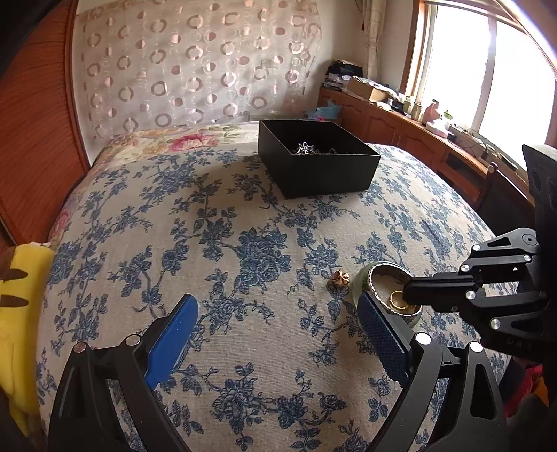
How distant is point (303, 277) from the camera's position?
6.87 inches

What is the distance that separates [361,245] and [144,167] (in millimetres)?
328

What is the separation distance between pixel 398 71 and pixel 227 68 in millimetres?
1593

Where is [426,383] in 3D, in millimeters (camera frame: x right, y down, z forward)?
(47, 46, 43)

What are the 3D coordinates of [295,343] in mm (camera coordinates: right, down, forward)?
(12, 74, 135)

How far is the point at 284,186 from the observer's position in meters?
0.241

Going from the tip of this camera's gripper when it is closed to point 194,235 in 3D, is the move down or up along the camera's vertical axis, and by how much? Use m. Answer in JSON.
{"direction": "up", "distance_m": 0.036}

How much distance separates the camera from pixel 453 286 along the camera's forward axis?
0.100 meters

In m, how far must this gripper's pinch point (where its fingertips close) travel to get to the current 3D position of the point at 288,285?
0.039

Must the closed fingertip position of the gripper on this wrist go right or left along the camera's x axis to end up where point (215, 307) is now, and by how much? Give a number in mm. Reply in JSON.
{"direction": "left", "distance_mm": 46}

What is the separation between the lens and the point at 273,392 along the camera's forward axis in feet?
0.361

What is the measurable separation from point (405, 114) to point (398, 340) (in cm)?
193.5

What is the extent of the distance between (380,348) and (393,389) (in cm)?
7.7

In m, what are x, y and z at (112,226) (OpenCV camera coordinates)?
(-0.188, -0.012, 0.190)

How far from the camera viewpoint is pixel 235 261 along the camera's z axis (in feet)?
0.588

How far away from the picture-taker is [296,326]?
144mm

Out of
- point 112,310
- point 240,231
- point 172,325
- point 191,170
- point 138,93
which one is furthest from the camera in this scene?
point 138,93

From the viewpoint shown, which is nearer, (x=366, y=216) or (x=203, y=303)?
(x=203, y=303)

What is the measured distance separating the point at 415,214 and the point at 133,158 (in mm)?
1159

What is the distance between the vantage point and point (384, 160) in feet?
1.226

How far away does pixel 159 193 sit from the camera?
23.5cm

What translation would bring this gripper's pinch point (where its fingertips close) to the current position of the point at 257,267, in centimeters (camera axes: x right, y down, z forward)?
(-1.7, -0.9, 4.7)

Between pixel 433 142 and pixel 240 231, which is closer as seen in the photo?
pixel 240 231

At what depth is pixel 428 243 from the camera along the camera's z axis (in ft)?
0.721

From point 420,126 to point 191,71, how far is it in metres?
1.886

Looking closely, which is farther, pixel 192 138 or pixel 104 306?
pixel 192 138

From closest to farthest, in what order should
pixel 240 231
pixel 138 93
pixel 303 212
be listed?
1. pixel 240 231
2. pixel 303 212
3. pixel 138 93
